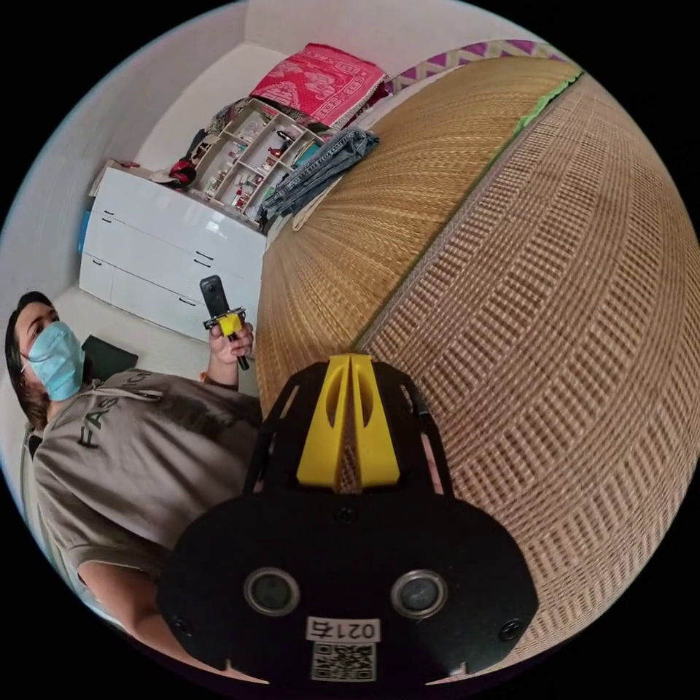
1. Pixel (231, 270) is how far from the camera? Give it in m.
1.69 meters.
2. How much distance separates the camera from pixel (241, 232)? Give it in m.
1.50 meters.
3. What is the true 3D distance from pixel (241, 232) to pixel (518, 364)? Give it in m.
2.09 meters.
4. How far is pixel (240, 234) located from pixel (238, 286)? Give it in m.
0.51 meters.
